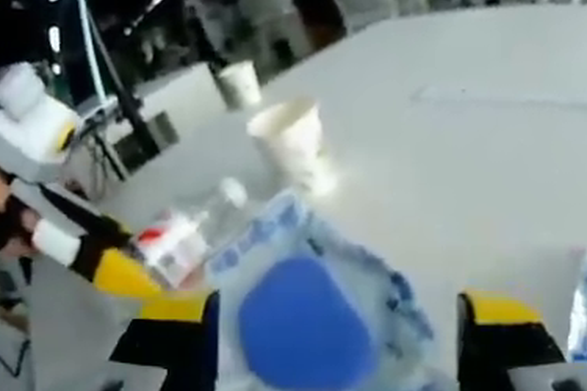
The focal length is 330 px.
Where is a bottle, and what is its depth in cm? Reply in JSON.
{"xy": [187, 230], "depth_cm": 25.0}
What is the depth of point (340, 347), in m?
0.156
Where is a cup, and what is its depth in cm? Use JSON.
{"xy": [288, 135], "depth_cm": 26.2}
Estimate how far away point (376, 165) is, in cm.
32.3
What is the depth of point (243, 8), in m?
4.250
